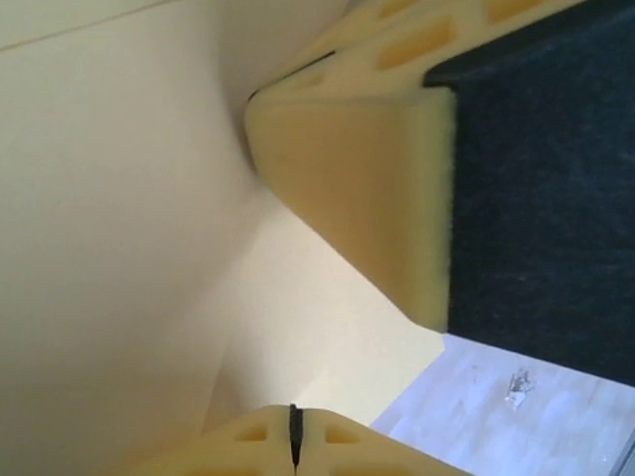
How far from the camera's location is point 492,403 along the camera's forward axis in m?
0.159

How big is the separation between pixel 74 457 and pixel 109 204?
0.125 feet

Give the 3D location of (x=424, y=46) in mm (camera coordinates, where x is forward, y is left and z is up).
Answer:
(68, -13, 24)

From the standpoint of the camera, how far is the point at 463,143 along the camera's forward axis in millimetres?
54

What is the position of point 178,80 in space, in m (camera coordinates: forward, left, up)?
(0.078, 0.021, 0.024)

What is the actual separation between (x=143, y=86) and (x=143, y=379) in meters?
0.045

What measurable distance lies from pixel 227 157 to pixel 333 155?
2.5 centimetres

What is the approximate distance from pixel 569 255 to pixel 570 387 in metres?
0.161

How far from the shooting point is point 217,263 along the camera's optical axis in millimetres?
88

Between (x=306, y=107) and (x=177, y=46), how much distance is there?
0.081 feet

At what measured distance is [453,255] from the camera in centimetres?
6.3

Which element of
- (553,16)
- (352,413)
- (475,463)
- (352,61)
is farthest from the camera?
(475,463)

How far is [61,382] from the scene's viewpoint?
0.074 meters

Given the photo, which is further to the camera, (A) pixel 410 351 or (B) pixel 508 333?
(A) pixel 410 351

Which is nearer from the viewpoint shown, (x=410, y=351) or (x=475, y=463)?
(x=410, y=351)

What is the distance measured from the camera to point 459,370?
144mm

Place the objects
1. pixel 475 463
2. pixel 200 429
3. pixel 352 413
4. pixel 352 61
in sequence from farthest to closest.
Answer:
pixel 475 463 → pixel 352 413 → pixel 200 429 → pixel 352 61

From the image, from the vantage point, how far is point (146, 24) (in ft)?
0.243

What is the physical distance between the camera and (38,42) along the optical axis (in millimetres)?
65

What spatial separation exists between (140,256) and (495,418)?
0.127m

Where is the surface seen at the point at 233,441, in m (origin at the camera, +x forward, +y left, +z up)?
(0.076, 0.012, -0.030)

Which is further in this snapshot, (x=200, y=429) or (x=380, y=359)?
(x=380, y=359)

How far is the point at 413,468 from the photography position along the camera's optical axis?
0.070m
